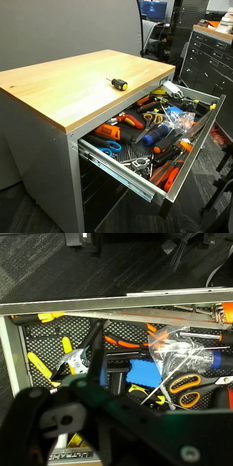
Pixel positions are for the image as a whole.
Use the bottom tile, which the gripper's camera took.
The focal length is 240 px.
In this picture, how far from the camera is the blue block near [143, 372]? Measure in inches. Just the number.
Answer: 18.5
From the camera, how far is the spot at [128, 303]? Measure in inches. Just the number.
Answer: 15.4
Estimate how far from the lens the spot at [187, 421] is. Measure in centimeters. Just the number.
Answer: 8.7
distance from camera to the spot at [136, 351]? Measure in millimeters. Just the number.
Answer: 468
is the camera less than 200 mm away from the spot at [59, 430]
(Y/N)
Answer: Y
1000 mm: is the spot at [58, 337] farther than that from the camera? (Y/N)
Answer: N
